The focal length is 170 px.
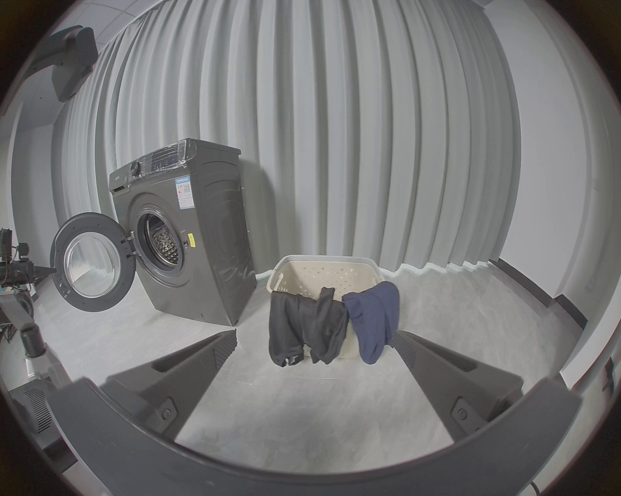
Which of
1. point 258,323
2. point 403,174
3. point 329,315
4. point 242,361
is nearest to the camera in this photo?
point 329,315

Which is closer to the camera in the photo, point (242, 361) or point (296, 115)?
point (242, 361)

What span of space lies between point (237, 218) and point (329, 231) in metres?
0.604

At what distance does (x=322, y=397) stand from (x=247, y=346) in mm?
390

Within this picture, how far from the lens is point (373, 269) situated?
63.1cm

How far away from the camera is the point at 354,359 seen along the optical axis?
0.604 meters

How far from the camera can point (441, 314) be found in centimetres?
76.1

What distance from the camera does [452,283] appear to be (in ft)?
3.290

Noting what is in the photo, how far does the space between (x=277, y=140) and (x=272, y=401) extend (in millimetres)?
1234

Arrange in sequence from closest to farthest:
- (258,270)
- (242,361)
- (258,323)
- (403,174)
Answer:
(242,361), (258,323), (403,174), (258,270)

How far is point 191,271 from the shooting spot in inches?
24.40

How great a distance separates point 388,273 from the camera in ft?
3.879

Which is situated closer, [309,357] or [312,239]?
[309,357]

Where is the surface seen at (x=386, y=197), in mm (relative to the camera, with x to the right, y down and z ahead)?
(500, -330, 1034)

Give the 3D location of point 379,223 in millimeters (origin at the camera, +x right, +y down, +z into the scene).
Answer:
(468, -163, 1088)

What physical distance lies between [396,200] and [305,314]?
94.8cm

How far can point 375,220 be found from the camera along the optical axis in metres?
1.051

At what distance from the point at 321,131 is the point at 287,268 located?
79.0 centimetres

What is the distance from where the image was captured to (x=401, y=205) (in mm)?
1008

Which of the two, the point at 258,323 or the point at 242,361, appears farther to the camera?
the point at 258,323

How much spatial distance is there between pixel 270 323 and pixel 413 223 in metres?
1.144

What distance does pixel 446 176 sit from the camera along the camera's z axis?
3.061ft

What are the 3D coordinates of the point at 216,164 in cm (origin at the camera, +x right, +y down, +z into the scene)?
(-38.7, -34.4, 59.8)
